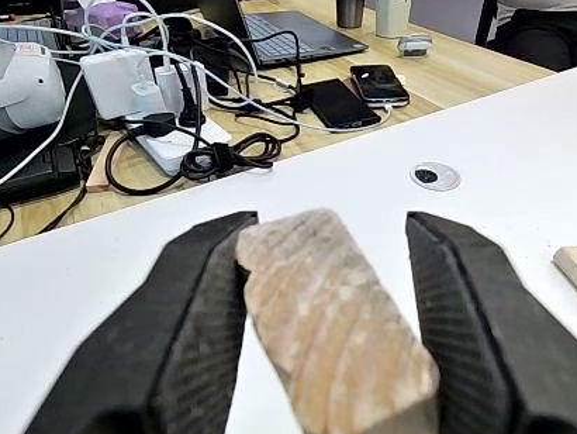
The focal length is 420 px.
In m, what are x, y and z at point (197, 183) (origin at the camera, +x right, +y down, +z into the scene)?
(-0.104, -0.039, 0.508)

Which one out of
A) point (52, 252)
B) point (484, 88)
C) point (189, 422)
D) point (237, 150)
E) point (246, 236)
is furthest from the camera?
point (484, 88)

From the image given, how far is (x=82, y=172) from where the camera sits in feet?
1.709

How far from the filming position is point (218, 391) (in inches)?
2.93

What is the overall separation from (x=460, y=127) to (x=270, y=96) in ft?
1.008

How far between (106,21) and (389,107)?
0.604 metres

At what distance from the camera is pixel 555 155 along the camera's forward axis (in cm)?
52.0

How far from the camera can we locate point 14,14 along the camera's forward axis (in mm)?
1126

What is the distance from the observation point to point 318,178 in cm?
50.1

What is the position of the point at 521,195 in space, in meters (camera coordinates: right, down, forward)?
(0.265, -0.025, 0.460)

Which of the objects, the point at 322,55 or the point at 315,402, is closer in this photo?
the point at 315,402

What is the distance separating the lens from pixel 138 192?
494mm

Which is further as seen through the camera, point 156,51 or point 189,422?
point 156,51

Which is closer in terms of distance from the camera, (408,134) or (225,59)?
(408,134)

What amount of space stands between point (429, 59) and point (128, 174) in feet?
2.012

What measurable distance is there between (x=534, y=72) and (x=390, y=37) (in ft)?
1.041

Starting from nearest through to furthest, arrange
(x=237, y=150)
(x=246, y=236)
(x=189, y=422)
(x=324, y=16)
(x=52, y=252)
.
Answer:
(x=189, y=422)
(x=246, y=236)
(x=52, y=252)
(x=237, y=150)
(x=324, y=16)

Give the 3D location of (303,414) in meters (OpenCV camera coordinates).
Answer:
(0.002, 0.030, 0.066)

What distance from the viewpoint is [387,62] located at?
814 mm

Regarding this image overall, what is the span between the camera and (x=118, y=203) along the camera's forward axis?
1.604 feet

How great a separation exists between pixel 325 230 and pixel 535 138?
22.92 inches

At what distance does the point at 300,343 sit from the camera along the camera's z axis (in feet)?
0.237

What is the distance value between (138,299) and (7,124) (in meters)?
0.551
